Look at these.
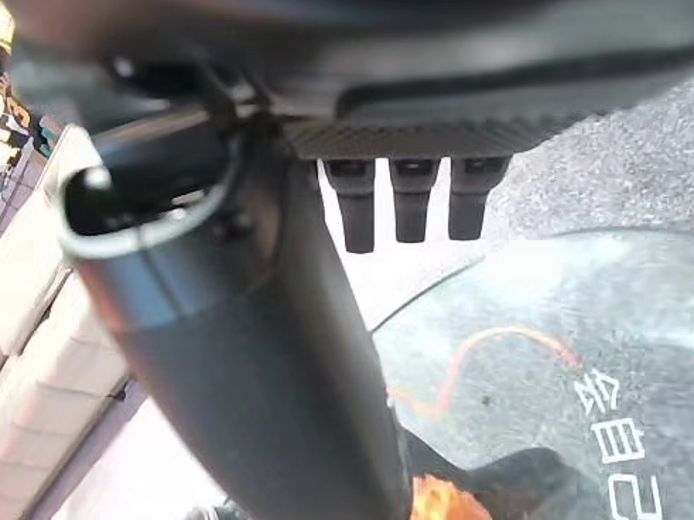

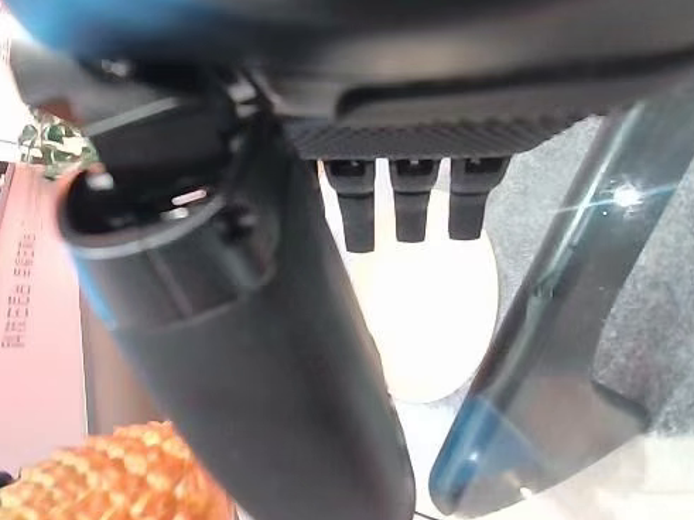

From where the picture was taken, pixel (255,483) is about 70 mm away.
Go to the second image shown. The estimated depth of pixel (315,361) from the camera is 62 mm.
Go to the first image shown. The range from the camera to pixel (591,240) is 263 mm.
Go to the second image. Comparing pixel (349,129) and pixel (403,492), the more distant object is pixel (403,492).
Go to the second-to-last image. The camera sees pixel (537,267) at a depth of 284 mm.
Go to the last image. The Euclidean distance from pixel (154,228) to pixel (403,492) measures 75 mm.
